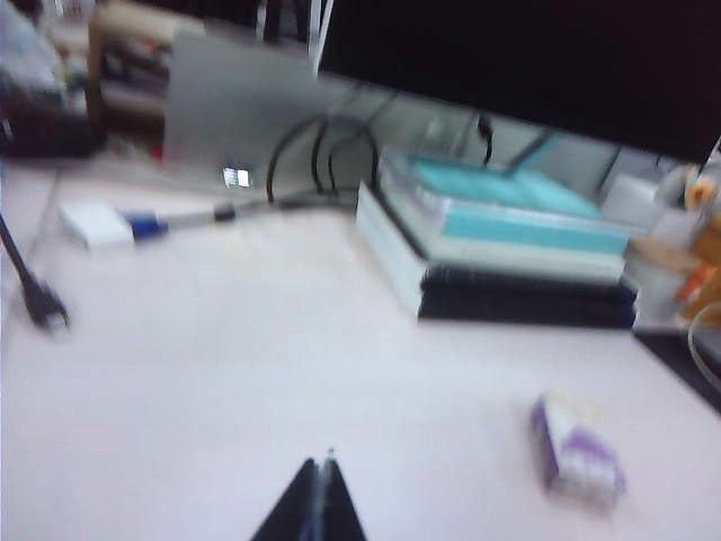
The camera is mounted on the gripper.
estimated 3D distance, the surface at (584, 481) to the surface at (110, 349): 33.3 cm
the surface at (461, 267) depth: 50.8 cm
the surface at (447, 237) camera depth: 50.6 cm
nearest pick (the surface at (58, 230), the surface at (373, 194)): the surface at (58, 230)
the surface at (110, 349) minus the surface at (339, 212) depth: -31.1 cm
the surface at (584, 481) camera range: 34.8 cm
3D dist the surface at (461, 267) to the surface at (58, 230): 36.8 cm
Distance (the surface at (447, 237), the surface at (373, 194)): 14.4 cm
